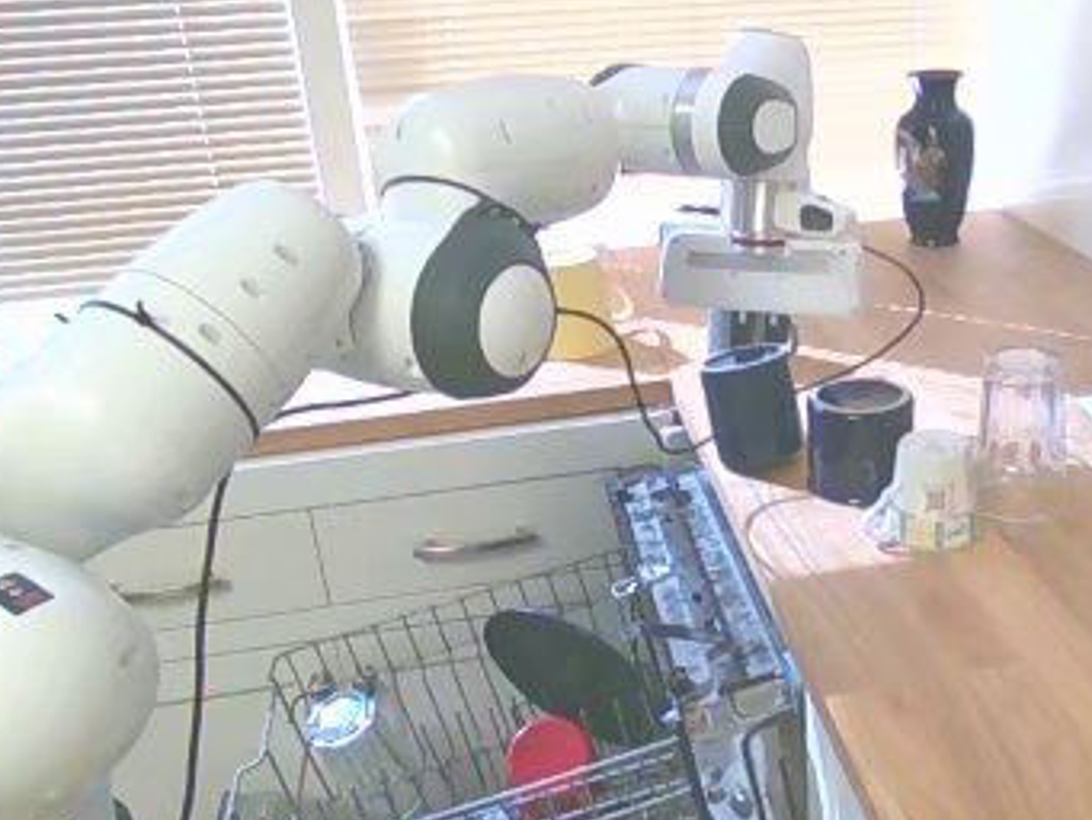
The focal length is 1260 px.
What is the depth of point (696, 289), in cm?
121.1
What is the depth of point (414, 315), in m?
0.736
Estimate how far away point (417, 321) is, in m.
0.735
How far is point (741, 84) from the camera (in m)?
1.048
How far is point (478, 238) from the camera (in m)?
0.749
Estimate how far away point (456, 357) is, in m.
0.736
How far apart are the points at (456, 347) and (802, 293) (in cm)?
50.7
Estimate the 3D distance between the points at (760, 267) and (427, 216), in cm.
46.4
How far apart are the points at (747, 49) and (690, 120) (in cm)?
10.0
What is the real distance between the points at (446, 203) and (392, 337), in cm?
9.7
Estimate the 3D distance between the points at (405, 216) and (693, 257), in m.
0.455
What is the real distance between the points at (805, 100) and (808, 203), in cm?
9.1
